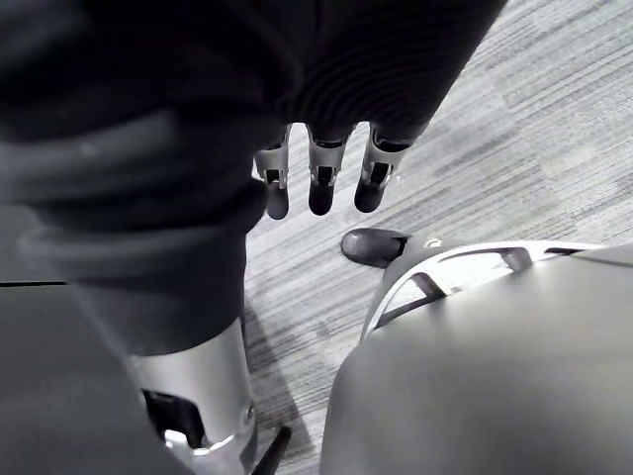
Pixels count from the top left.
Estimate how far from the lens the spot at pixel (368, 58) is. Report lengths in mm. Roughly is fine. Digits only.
66
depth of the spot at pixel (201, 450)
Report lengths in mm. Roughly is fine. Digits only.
70
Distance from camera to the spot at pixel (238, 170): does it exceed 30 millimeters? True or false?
true
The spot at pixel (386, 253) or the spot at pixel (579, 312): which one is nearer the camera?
spot at pixel (579, 312)
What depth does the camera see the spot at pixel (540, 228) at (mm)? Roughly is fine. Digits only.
464
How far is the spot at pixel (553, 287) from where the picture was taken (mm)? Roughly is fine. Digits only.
122
